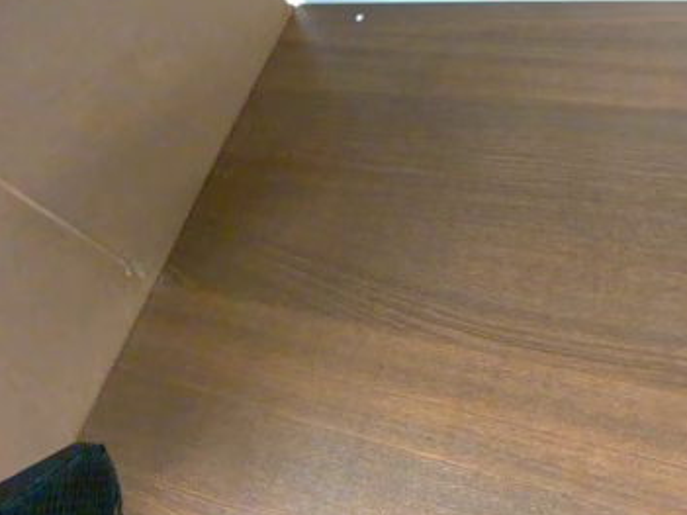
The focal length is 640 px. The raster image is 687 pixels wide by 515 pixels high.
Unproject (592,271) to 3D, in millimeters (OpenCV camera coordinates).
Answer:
(219, 12, 534)

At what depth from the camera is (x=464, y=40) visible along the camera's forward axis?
28.56 inches

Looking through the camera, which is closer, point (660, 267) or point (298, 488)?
point (660, 267)

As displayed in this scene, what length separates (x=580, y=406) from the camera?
488mm

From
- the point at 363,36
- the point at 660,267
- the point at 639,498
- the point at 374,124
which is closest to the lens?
the point at 639,498

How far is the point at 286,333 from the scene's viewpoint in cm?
63.5

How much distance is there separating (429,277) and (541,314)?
0.114 metres

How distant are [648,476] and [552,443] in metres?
0.074

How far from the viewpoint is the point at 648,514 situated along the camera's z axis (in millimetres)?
433

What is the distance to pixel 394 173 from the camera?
0.674 m

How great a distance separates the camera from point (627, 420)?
1.535 feet

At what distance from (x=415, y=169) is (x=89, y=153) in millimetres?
317

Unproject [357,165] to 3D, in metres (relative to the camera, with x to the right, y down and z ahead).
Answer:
(0.017, -0.101, 0.701)

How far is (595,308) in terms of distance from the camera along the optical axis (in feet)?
1.699

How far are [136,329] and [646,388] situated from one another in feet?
1.693

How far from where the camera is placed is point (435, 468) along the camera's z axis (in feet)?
1.685

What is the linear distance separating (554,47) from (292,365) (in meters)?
0.435

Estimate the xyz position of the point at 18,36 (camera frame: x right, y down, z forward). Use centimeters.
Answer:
(-26.7, -18.5, 57.1)

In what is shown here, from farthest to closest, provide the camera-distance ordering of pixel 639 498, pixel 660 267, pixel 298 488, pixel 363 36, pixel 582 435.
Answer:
pixel 363 36 → pixel 298 488 → pixel 660 267 → pixel 582 435 → pixel 639 498

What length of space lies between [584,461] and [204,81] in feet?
1.879

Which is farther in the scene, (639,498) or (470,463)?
(470,463)

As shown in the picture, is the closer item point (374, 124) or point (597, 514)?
point (597, 514)

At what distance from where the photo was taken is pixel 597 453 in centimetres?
46.6
